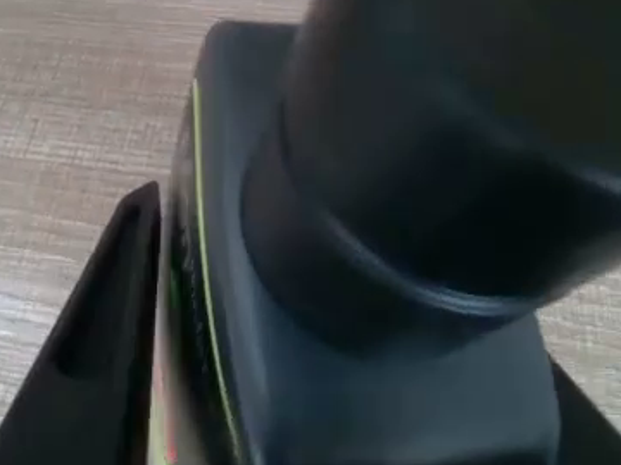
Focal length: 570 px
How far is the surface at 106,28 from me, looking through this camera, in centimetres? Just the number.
20.0

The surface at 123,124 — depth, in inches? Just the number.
7.2

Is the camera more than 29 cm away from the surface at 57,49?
Nope

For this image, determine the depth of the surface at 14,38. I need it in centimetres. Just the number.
19.5

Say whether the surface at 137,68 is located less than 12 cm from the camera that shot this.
Nope

